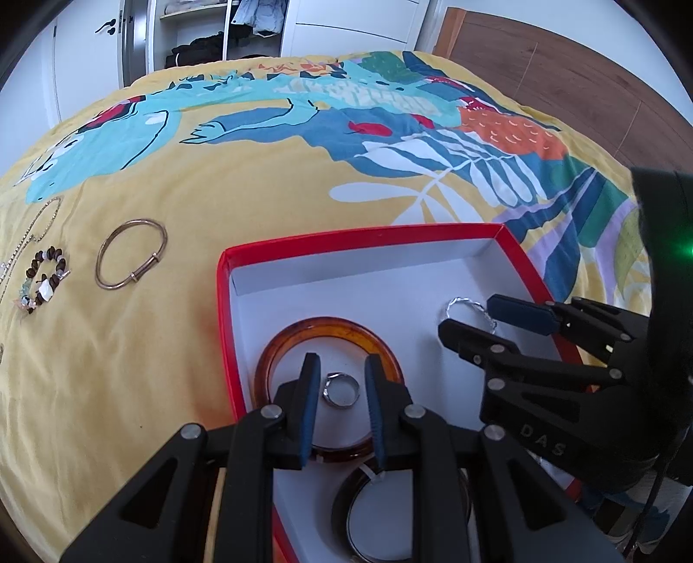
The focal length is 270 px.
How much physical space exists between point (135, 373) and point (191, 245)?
0.095m

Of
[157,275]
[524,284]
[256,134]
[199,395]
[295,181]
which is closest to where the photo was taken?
[199,395]

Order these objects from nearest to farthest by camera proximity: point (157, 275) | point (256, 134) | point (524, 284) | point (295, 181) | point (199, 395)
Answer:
point (199, 395) → point (157, 275) → point (524, 284) → point (295, 181) → point (256, 134)

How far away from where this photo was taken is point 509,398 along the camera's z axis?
0.076m

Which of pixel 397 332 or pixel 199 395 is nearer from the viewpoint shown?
pixel 199 395

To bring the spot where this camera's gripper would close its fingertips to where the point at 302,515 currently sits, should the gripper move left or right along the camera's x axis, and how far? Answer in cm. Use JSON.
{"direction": "left", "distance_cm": 1.8}

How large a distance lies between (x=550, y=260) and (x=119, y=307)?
1.233 feet

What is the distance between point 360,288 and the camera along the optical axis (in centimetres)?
16.4

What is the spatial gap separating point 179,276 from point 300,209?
0.333ft

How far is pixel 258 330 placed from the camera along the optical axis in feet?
0.451

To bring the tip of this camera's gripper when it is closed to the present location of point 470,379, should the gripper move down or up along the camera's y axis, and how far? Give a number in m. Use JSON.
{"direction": "down", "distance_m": 0.019}

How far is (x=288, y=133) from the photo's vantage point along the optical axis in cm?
26.7

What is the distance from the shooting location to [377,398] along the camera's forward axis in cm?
8.7

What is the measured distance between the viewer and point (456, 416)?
0.422 feet

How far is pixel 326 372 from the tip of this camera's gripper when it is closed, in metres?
0.010

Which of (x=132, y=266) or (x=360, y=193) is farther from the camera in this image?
(x=360, y=193)

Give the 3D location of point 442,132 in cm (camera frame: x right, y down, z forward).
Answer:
(17.1, -27.3, 37.3)

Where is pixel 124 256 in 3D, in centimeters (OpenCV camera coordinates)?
(-16.5, -2.7, 15.0)

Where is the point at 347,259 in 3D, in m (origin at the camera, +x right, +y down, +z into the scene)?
(0.003, -0.019, 0.157)

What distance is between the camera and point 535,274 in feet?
0.529

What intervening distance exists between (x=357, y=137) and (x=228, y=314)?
0.907ft

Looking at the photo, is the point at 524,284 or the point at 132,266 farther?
the point at 524,284

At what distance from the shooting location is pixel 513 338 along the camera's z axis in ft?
0.537

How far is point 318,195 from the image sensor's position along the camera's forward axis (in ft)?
0.677

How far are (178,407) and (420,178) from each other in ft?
0.928

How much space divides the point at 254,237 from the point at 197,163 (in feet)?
0.439

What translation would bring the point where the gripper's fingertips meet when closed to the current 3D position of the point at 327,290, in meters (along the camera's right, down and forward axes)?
(-0.009, -0.035, 0.028)
